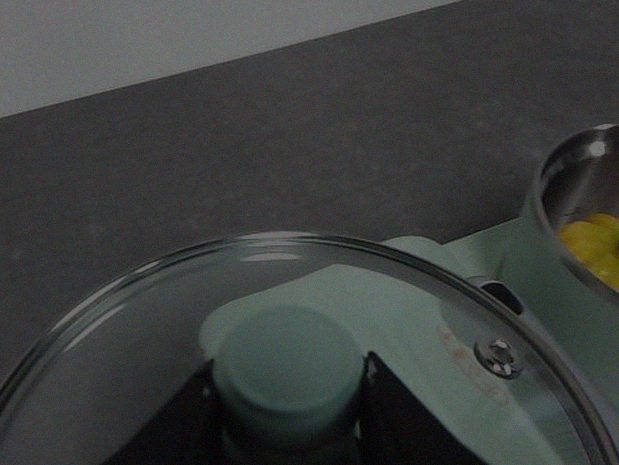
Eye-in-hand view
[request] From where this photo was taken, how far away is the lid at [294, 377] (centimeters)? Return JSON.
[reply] {"result_cm": 9.8}
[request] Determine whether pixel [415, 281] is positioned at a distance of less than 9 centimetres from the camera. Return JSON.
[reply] {"result": false}
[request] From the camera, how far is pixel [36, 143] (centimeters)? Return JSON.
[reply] {"result_cm": 56.3}
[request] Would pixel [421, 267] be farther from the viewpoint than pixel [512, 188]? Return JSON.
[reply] {"result": false}
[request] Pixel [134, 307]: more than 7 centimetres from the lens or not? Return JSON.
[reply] {"result": true}
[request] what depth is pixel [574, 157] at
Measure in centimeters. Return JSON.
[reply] {"result_cm": 35.4}
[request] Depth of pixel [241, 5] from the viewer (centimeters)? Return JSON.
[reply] {"result_cm": 62.3}
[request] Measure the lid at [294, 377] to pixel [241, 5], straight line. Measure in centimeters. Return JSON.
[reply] {"result_cm": 59.4}
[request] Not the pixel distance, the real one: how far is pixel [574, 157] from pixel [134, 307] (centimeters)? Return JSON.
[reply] {"result_cm": 28.6}
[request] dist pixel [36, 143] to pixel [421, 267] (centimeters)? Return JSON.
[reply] {"result_cm": 49.6}
